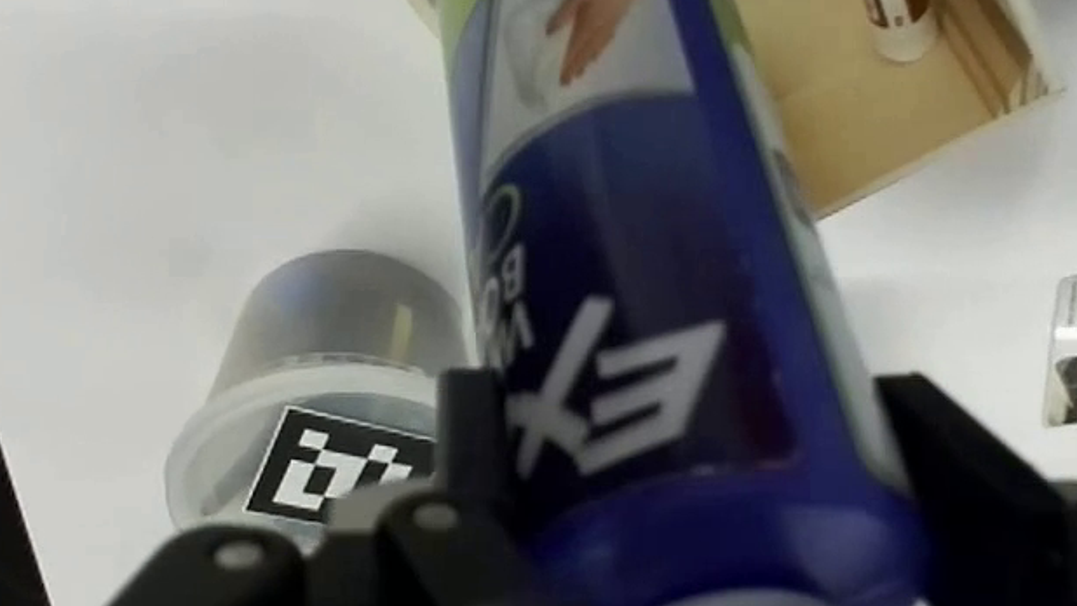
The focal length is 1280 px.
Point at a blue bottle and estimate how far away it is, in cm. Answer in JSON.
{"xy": [706, 504], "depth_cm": 13.3}
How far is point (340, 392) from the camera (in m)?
0.39
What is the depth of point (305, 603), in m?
0.12
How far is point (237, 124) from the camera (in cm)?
42.2
